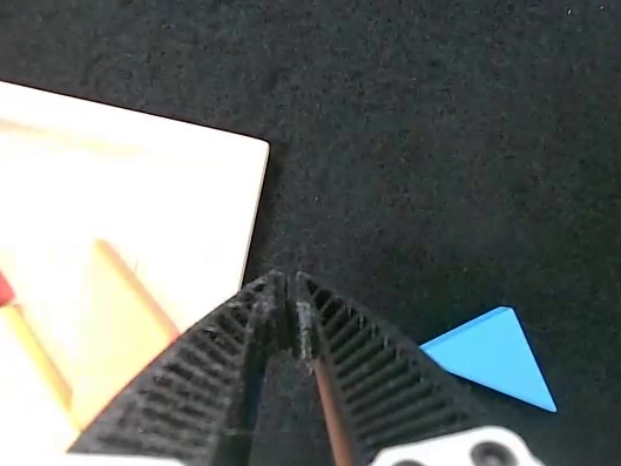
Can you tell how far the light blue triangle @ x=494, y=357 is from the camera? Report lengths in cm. 15.7 centimetres
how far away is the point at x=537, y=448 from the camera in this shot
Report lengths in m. 0.164 metres
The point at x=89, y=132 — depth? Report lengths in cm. 16.1 centimetres
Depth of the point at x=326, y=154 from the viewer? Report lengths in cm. 16.5 centimetres
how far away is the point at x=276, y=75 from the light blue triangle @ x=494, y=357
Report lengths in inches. 4.3 inches
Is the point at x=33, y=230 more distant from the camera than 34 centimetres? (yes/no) no
